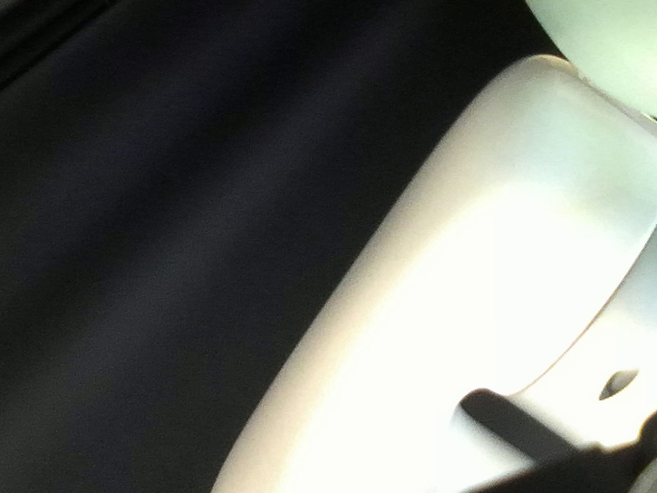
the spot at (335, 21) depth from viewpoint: 29.7 inches
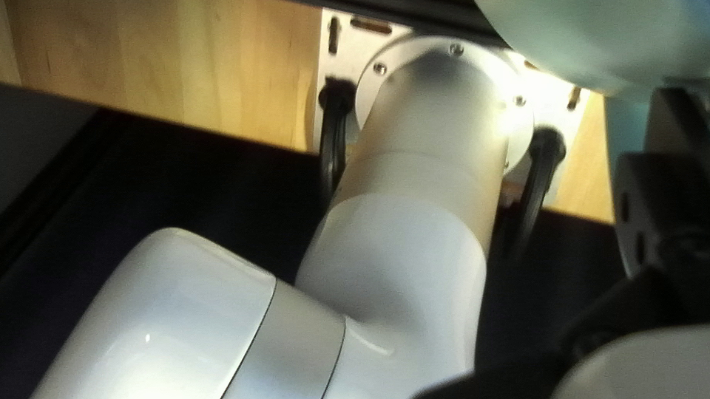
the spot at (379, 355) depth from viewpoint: 13.4 inches
